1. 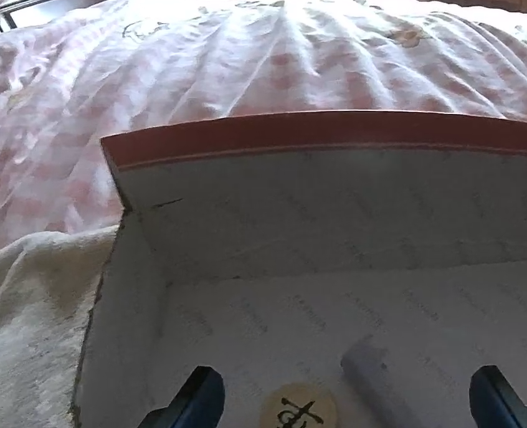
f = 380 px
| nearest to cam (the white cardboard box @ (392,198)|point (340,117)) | Point (340,117). |
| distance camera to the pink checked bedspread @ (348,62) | 33.9 centimetres. |
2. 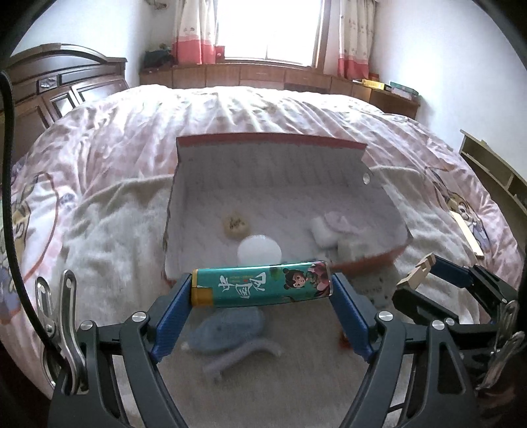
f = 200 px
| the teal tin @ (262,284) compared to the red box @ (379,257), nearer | The teal tin. |
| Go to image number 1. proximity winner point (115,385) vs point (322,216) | Point (115,385). |
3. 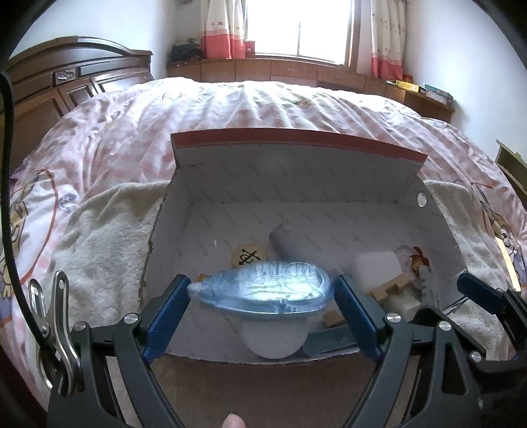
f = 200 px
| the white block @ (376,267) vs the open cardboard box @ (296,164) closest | The white block. |
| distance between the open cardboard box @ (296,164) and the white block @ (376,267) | 12.2 centimetres. |
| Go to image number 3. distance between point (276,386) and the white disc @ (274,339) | 5.5 centimetres. |
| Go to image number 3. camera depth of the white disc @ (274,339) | 10.2 centimetres. |
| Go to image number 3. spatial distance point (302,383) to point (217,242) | 14.8 centimetres. |
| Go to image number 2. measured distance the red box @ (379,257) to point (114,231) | 32.5 centimetres. |
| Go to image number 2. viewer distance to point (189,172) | 26.1 centimetres. |
